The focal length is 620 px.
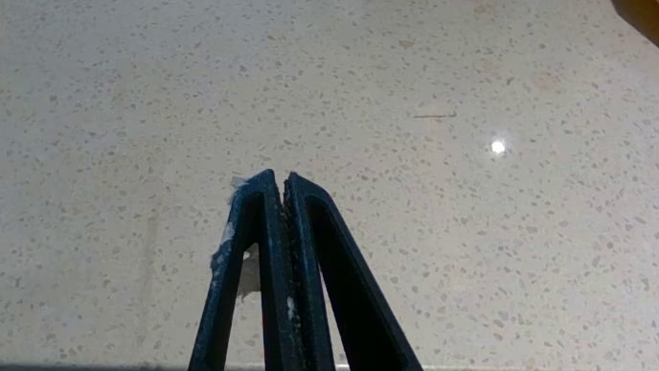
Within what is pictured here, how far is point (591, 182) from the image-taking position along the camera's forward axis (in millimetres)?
366

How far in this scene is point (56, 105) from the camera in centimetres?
34.3

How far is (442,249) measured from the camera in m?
0.326

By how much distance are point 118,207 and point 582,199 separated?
24.8 centimetres

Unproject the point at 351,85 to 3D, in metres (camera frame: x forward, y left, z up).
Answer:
(0.384, -0.011, 0.060)

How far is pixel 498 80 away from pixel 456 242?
124 mm

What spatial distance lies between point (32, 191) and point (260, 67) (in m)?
0.155

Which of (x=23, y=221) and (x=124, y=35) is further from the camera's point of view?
(x=124, y=35)

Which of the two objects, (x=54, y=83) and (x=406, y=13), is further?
(x=406, y=13)

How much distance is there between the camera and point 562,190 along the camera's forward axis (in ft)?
1.183

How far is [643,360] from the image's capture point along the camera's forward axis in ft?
1.013

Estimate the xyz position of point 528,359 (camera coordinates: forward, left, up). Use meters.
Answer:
(0.299, -0.089, -0.081)

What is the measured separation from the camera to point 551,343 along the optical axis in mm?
306

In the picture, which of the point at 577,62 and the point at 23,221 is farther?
the point at 577,62

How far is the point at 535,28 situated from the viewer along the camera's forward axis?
437 millimetres

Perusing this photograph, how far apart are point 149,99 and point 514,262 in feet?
0.716

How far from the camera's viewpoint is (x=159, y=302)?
0.936ft

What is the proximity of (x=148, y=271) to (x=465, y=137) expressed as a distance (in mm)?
195

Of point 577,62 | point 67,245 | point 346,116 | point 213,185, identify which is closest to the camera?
point 67,245

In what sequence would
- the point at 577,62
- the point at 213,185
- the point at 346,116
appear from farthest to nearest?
the point at 577,62
the point at 346,116
the point at 213,185

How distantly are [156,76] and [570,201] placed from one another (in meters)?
0.244

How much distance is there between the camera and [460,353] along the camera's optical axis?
295mm

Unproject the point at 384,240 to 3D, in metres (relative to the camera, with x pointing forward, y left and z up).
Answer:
(0.324, -0.026, -0.028)
